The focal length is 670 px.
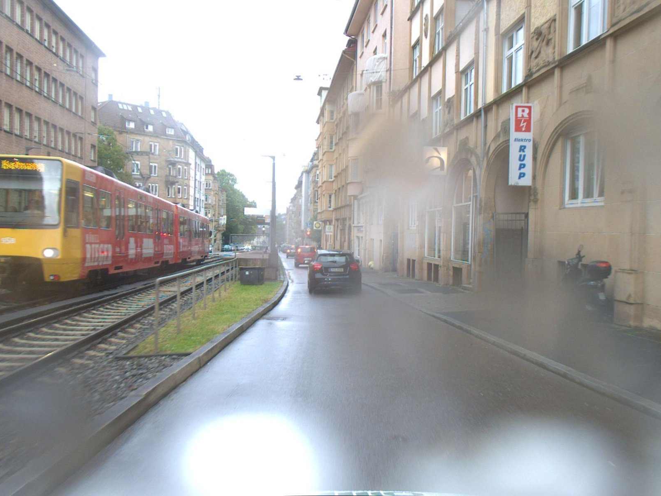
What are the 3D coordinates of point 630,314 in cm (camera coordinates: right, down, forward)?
(533, 112, 1181)

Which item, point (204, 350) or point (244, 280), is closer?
point (204, 350)

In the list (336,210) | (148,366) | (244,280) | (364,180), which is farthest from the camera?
(336,210)

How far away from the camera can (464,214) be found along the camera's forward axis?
2518 centimetres

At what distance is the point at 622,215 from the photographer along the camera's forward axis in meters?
12.2

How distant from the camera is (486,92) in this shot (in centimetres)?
2062

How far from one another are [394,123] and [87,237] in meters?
22.1

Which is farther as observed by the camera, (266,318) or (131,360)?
(266,318)

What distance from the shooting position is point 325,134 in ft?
257

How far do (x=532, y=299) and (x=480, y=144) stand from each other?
6.71 meters

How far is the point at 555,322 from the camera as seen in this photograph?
1296 centimetres

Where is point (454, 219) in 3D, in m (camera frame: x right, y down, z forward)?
(4.61, -1.02, 24.79)

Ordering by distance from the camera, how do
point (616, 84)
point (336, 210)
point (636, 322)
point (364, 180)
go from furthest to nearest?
point (336, 210) > point (364, 180) > point (616, 84) > point (636, 322)

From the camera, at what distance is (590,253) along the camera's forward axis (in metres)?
13.5

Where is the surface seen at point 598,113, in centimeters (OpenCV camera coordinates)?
(533, -256, 1321)

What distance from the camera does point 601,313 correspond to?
12.5m

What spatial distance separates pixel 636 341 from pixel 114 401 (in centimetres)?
773

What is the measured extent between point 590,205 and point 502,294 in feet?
18.1

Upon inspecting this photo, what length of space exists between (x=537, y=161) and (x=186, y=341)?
1001 centimetres

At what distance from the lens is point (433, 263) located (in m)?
27.4

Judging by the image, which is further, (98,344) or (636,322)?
(636,322)

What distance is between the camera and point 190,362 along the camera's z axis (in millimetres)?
8112

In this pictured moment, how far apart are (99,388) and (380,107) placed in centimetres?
3733
